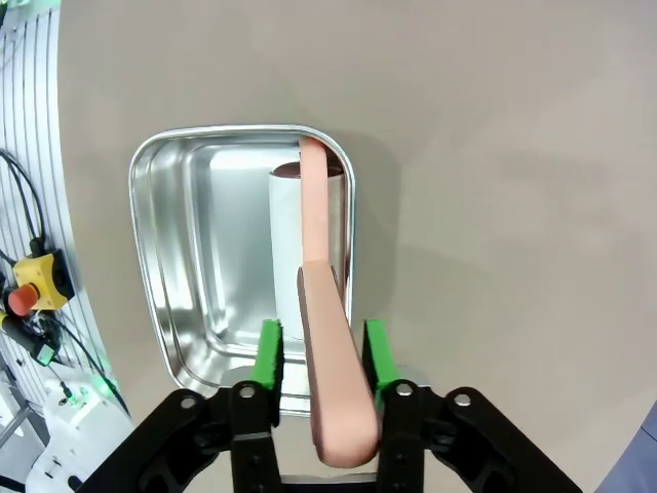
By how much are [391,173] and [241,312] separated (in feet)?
0.500

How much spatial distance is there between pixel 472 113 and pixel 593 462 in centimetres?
42.4

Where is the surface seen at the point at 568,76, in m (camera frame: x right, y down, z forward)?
(0.157, -0.116, 0.190)

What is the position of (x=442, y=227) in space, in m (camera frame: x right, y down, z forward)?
(0.075, -0.017, 0.239)

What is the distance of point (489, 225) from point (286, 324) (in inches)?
5.83

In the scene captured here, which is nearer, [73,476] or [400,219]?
[400,219]

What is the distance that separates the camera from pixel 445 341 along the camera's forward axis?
0.270 metres

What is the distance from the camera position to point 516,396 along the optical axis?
28.4cm

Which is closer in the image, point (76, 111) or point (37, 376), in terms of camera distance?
point (76, 111)

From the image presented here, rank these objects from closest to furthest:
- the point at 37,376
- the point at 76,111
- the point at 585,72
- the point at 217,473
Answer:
the point at 585,72
the point at 76,111
the point at 217,473
the point at 37,376

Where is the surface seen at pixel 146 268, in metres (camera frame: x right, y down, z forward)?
(-0.112, 0.009, 0.209)

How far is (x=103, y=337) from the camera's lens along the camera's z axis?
0.315m

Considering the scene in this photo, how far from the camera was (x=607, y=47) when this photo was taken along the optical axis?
0.175 meters

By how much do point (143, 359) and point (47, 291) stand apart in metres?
0.257

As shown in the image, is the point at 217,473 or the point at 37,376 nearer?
the point at 217,473

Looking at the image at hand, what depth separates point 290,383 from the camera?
257 millimetres

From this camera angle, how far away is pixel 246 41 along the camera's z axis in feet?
0.682

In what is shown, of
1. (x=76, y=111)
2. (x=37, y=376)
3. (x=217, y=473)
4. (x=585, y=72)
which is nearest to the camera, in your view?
(x=585, y=72)

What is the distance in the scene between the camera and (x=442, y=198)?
23.2cm

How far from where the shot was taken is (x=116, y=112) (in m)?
0.233

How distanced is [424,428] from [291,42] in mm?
218

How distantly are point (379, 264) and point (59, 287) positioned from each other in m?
0.480

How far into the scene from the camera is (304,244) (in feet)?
0.589
